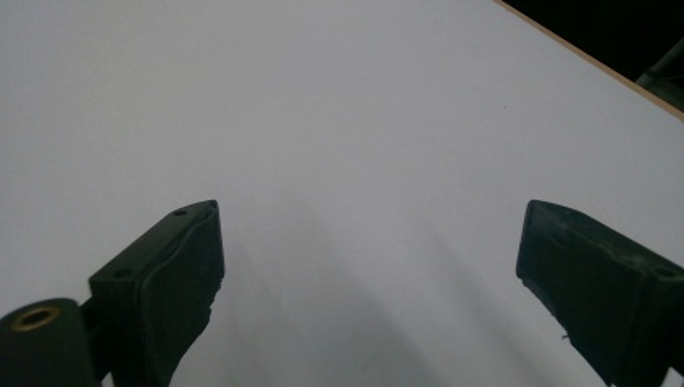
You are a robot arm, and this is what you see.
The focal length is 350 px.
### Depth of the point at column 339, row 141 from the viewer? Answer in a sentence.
The range from the camera to the point at column 339, row 141 is 17.6 cm.

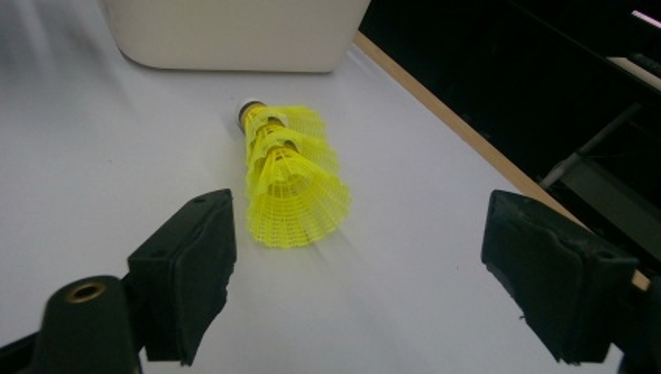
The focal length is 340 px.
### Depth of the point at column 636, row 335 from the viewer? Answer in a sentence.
The range from the camera to the point at column 636, row 335 is 6.1 cm.

